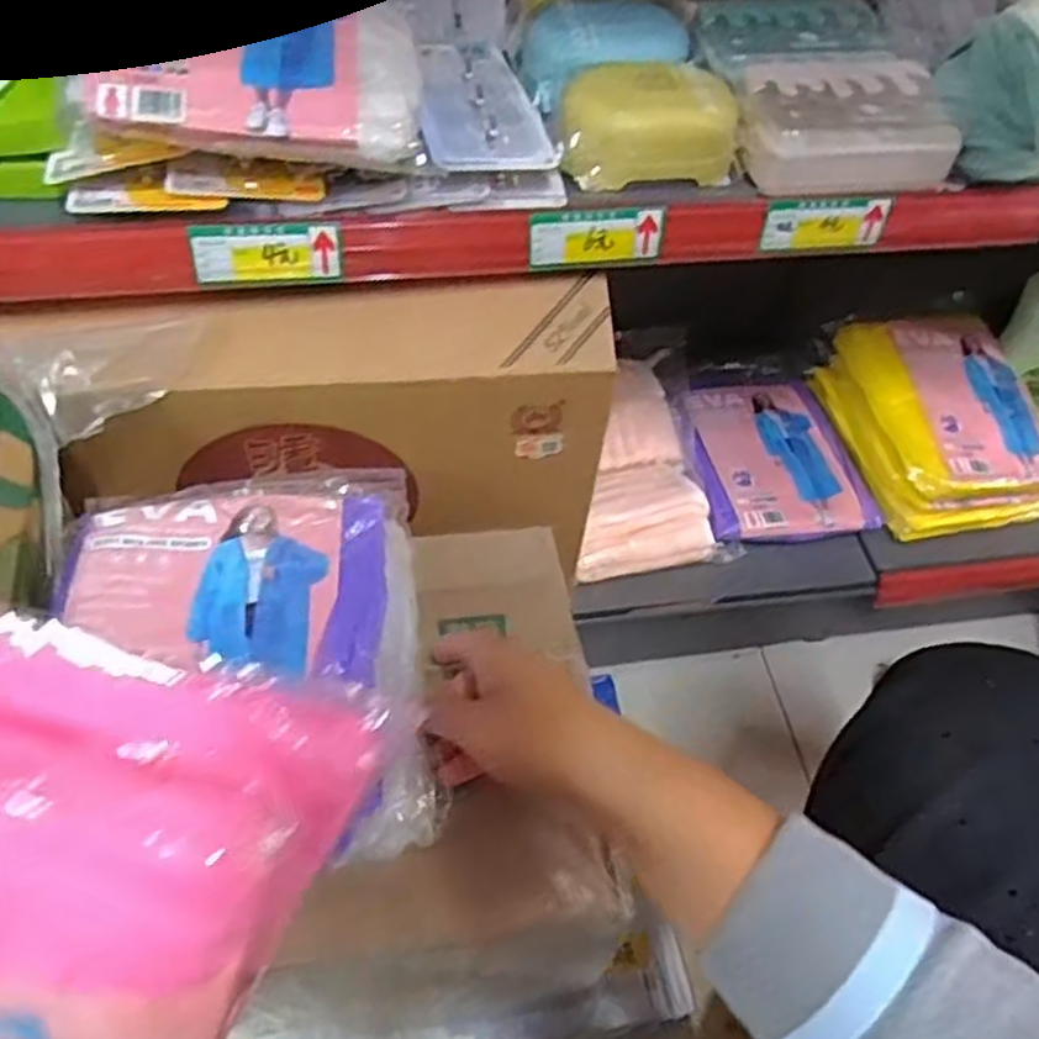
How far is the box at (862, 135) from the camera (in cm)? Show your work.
Edge pixels: (739, 142), (959, 132)
Physical size: about 15.0 cm
Apparent size = sqrt((959 - 739)^2 + (142 - 132)^2) = 220 px
Focal length: about 890 px
Depth = focal length * physical size / apparent size = 890 * 15.0 / 220 = 60.7 cm
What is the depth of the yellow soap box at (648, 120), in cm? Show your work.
Edge pixels: (559, 124), (738, 124)
Physical size: about 11.9 cm
Apparent size = 738 - 559 = 179 px
Depth = focal length * physical size / apparent size = 890 * 11.9 / 179 = 59.2 cm
